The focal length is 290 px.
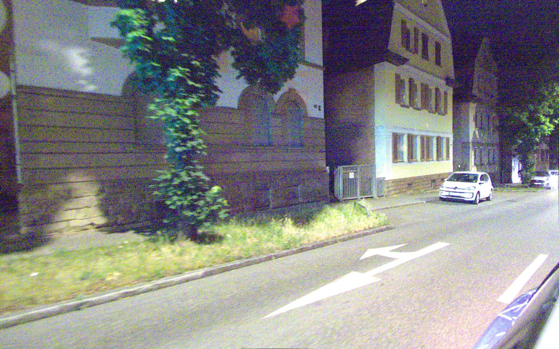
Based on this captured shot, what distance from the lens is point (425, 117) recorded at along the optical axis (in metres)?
17.6

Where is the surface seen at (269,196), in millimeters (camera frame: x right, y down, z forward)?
(-210, 816, 9852)

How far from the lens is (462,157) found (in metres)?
23.8

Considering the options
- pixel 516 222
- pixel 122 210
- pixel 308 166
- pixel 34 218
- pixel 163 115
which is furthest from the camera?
pixel 308 166

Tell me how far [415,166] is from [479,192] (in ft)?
12.5

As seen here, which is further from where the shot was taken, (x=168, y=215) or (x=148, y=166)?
(x=148, y=166)

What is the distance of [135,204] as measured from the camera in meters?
7.03

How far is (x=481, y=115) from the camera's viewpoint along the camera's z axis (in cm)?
2474

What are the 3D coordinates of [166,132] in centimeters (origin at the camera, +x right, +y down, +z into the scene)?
(-182, -63, 484)

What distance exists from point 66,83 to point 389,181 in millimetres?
13719

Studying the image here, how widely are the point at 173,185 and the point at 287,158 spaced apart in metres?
5.85

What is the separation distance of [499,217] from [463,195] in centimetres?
480

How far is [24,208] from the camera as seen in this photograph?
18.7ft

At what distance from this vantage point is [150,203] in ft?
23.7

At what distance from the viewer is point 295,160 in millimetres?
10563

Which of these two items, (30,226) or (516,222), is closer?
(30,226)

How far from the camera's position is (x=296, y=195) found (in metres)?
10.7

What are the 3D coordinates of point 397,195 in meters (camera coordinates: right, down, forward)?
(6.41, 1.21, 15.26)

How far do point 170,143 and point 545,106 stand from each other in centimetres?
2757

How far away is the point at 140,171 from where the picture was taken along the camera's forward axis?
23.4 feet

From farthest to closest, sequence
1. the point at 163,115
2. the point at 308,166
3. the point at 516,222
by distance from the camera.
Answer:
the point at 308,166 → the point at 516,222 → the point at 163,115

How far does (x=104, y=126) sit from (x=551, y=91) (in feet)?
95.1

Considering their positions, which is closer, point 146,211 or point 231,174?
point 146,211
